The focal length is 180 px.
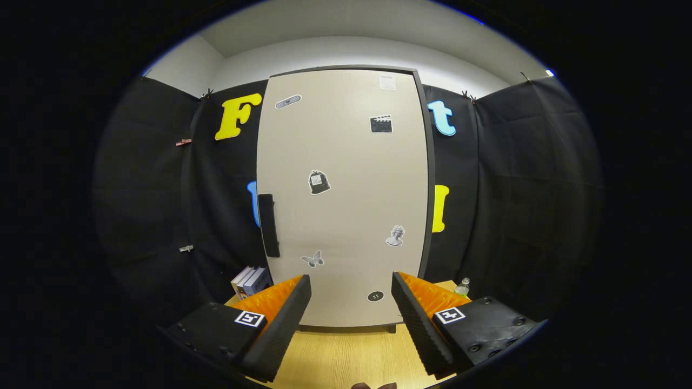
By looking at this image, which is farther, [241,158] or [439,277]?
[439,277]

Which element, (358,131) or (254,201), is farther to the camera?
(254,201)

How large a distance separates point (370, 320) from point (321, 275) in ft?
0.786

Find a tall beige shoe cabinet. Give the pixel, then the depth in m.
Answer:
(346, 194), 0.348 m

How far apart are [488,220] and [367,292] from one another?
0.985 m

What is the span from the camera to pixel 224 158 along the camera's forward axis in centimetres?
75.4

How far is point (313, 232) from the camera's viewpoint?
0.356 m

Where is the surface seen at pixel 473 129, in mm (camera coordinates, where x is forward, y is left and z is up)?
(925, -860, 580)

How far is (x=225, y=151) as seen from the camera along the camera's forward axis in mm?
750

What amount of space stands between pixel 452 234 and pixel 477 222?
21.4 centimetres

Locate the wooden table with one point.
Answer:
[346,356]

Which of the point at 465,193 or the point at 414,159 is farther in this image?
the point at 465,193

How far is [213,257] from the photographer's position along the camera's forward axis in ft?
2.522

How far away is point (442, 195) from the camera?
0.962 meters

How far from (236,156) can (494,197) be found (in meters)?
1.515

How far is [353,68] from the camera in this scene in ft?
1.038

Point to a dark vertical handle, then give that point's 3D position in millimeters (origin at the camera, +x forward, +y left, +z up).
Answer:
(268, 225), at (346, 173, -58)

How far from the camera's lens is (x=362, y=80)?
12.65 inches

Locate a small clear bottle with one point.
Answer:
(463, 287)

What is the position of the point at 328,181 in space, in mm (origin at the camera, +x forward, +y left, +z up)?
(344, 43, 44)

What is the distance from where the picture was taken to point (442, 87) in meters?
0.898
